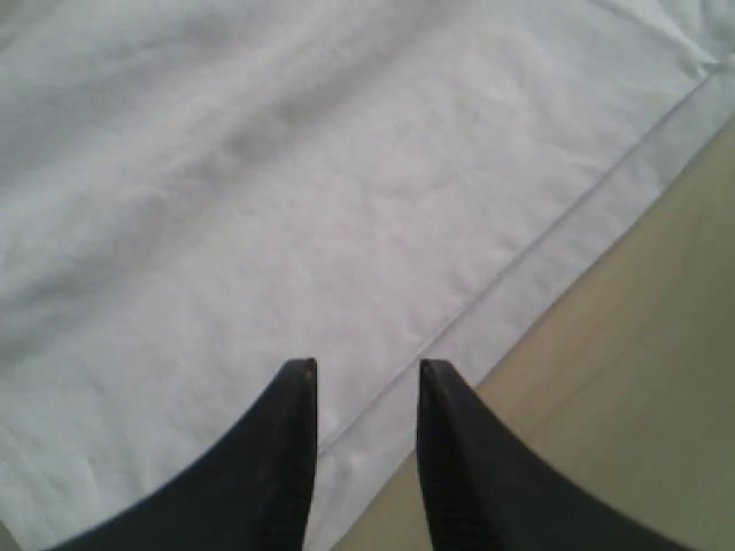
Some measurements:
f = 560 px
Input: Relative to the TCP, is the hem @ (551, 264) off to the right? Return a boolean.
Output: true
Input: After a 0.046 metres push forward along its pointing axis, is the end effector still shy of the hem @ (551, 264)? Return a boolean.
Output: true
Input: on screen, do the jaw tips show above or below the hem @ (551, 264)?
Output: below
